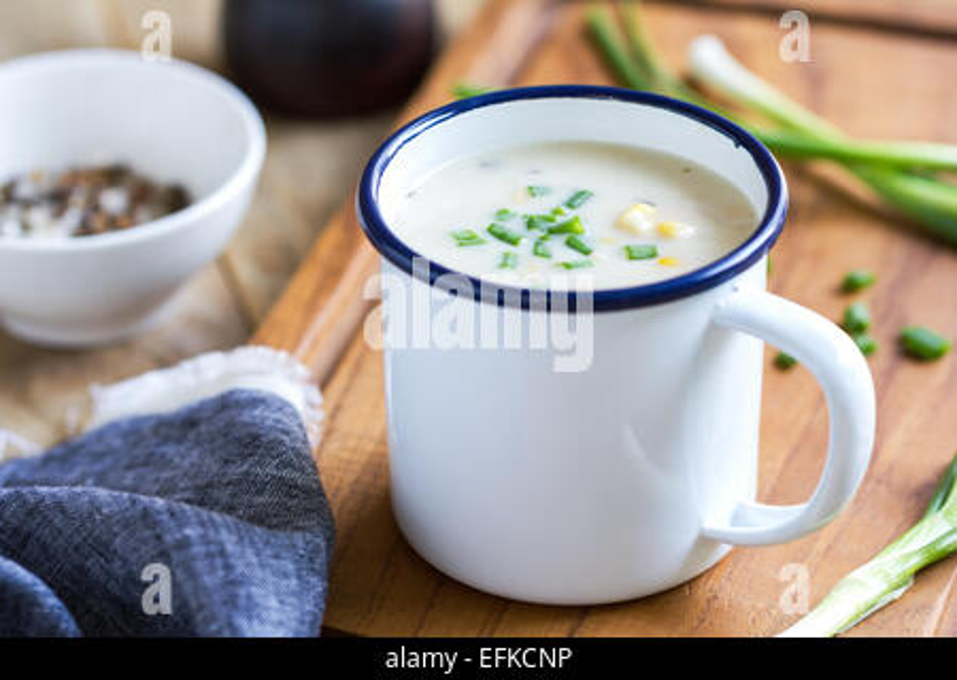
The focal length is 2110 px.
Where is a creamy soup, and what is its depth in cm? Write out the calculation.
Location: (573, 215)
Edges: (394, 219), (756, 215)
Apparent size = √((756 − 394)² + (219 − 215)²) = 362 px
Physical size ≈ 7.8 cm
Distance = focal length × physical size / apparent size = 2110 × 7.8 / 362 = 45.5 cm
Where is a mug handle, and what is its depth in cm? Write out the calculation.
Location: (841, 406)
Edges: (802, 307), (804, 532)
Apparent size = √((804 − 802)² + (532 − 307)²) = 225 px
Physical size ≈ 4.4 cm
Distance = focal length × physical size / apparent size = 2110 × 4.4 / 225 = 41.3 cm
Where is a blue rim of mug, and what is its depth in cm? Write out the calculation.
Location: (571, 298)
Edges: (358, 200), (783, 213)
Apparent size = √((783 − 358)² + (213 − 200)²) = 425 px
Physical size ≈ 8.5 cm
Distance = focal length × physical size / apparent size = 2110 × 8.5 / 425 = 42.2 cm
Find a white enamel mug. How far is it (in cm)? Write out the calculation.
Location: (634, 396)
Edges: (468, 103), (685, 579)
Apparent size = √((685 − 468)² + (579 − 103)²) = 523 px
Physical size ≈ 10.8 cm
Distance = focal length × physical size / apparent size = 2110 × 10.8 / 523 = 43.6 cm
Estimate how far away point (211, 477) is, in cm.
47.5
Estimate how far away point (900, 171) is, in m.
0.61
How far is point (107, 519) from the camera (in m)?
0.45
